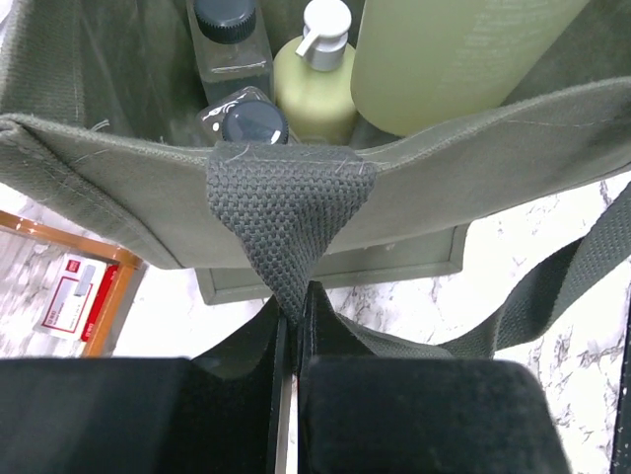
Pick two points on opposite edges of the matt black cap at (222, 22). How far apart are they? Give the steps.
True size ≈ 3.4 cm
Endpoints: (197, 22), (255, 22)
Size in pixels = 255 − 197 = 58 px
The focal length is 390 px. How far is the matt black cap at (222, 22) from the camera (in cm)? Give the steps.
Depth = focal length × true size ÷ size in pixels = 390 × 3.4 ÷ 58 = 22.9 cm
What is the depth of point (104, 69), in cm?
14.1
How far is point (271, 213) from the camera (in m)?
0.086
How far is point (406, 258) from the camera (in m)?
0.368
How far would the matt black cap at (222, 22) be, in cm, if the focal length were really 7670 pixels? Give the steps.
Depth = focal length × true size ÷ size in pixels = 7670 × 3.4 ÷ 58 = 449.6 cm
